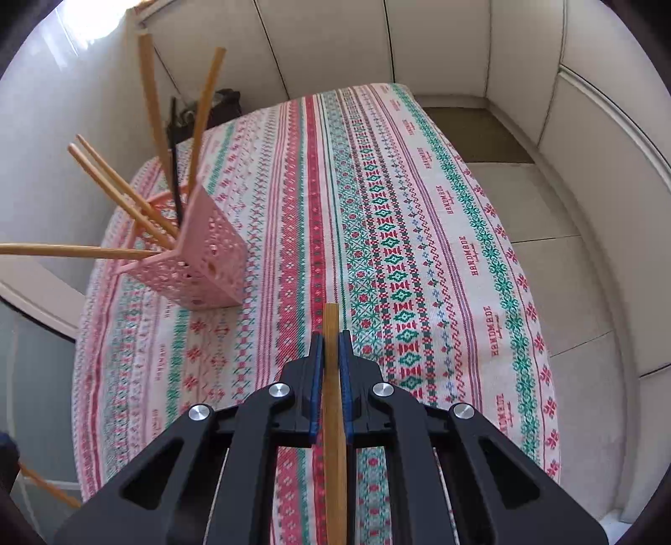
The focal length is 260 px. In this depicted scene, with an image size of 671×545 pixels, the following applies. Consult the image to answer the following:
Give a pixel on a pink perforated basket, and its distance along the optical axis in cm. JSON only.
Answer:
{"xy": [206, 264], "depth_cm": 17.8}

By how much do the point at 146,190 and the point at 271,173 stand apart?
0.897 ft

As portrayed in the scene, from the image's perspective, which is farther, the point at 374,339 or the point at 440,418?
the point at 374,339

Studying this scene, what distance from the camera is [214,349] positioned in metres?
0.214

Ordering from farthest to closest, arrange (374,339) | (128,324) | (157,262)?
(128,324), (374,339), (157,262)

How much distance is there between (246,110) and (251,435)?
1.065 metres

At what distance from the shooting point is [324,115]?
35.3 cm

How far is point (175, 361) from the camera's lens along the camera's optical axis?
215 millimetres

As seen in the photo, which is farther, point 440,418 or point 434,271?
point 434,271

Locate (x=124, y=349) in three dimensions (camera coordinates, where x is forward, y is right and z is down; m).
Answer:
(0.232, -0.254, 0.089)

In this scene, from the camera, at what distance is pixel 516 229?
540mm

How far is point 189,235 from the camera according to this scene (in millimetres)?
158

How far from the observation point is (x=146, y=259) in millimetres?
148

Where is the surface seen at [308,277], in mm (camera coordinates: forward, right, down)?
(231, -21, 0)

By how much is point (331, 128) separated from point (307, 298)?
262 millimetres

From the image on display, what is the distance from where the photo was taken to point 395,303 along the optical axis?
20.2 cm

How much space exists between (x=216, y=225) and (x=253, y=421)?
17.6 centimetres

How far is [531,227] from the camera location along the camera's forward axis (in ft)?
1.746
